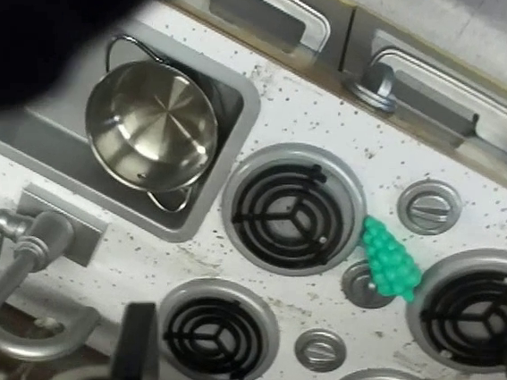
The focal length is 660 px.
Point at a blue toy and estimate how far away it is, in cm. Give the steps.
Pixel: (392, 258)
Endpoints: (363, 226), (412, 300)
Size in pixels = √((412 - 363)² + (300 - 226)²) = 89 px
True size ≈ 8.1 cm
Distance = focal length × true size / size in pixels = 660 × 8.1 / 89 = 60.1 cm
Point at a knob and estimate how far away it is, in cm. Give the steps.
Pixel: (361, 286)
Endpoints: (348, 268), (377, 308)
Size in pixels = √((377 - 348)² + (308 - 268)²) = 49 px
True size ≈ 4.9 cm
Distance = focal length × true size / size in pixels = 660 × 4.9 / 49 = 66.0 cm
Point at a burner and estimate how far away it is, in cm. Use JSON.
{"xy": [293, 211], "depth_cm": 61.1}
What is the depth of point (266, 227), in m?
0.63
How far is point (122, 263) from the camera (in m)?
0.70
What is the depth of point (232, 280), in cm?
67.4
